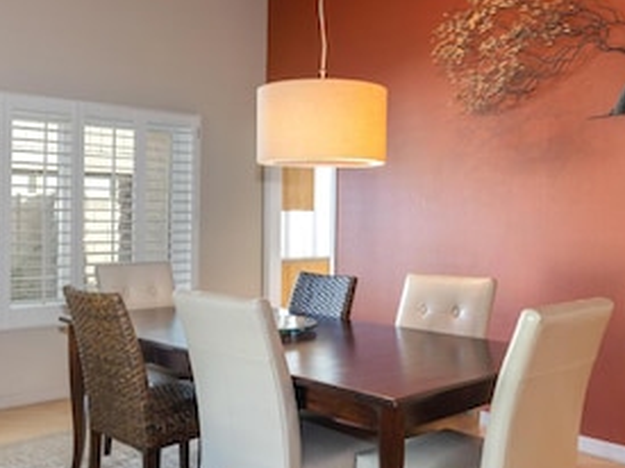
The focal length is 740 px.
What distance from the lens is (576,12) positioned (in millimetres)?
3842

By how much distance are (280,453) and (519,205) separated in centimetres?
245

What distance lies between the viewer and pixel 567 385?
2033mm

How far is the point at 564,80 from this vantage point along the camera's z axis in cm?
388

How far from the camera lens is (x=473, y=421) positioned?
329cm

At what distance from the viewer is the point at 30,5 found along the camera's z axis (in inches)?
187

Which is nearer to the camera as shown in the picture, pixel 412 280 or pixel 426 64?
pixel 412 280

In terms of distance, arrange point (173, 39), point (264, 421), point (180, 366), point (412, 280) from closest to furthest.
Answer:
point (264, 421)
point (180, 366)
point (412, 280)
point (173, 39)

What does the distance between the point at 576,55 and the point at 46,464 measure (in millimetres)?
3334

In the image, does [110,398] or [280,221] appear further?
[280,221]

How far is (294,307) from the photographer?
3.74m

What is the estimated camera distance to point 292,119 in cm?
282

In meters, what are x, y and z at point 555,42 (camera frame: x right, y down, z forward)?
(1.26, -0.98, 3.92)

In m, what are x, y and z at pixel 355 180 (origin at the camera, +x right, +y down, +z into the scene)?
(0.29, -0.35, 5.04)

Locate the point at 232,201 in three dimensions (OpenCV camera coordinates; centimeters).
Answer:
(-60, -24, 570)

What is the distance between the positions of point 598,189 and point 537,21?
95 cm

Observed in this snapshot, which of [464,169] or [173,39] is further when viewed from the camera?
[173,39]

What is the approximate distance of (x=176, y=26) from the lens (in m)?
5.40

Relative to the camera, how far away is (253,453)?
219 centimetres

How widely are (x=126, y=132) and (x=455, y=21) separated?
7.47ft

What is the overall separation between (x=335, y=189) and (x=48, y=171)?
188 centimetres

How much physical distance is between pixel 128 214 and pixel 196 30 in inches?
57.3

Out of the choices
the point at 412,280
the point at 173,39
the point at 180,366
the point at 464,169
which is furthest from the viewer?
the point at 173,39
